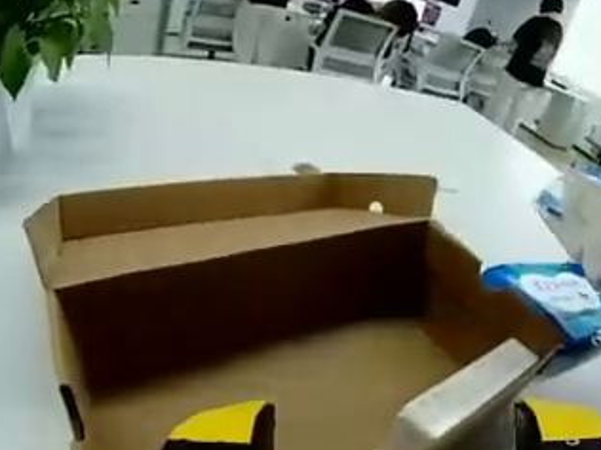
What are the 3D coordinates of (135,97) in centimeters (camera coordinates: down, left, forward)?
(-22.7, 31.4, 67.1)

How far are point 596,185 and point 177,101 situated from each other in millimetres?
670

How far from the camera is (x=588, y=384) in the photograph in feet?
0.96

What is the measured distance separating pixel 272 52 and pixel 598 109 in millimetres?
3972

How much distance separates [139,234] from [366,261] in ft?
0.66

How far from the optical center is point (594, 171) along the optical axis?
21.6 centimetres

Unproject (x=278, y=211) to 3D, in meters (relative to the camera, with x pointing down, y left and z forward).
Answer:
(-0.014, 0.024, 0.432)

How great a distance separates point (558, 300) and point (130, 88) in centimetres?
78.8

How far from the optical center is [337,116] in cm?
77.3

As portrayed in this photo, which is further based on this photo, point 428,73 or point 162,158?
point 428,73

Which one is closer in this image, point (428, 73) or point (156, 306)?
point (156, 306)

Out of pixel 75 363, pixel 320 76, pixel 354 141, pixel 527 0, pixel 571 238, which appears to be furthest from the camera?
pixel 527 0

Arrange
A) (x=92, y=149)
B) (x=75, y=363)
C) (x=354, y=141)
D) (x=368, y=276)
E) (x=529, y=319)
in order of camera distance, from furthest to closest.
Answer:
(x=354, y=141), (x=92, y=149), (x=368, y=276), (x=529, y=319), (x=75, y=363)

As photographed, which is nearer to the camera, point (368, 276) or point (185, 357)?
point (185, 357)

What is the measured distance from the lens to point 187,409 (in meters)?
0.24

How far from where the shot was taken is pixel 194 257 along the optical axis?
24.0 cm

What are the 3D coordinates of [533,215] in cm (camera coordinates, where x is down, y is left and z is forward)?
(-1.7, -38.8, 59.2)

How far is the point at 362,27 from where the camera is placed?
8.122 feet

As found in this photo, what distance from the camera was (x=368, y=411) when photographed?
0.851 ft

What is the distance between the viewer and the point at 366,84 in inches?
42.46

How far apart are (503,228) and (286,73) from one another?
70.9 cm

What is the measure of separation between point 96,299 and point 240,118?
1.684 ft

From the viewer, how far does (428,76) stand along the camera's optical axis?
10.094ft
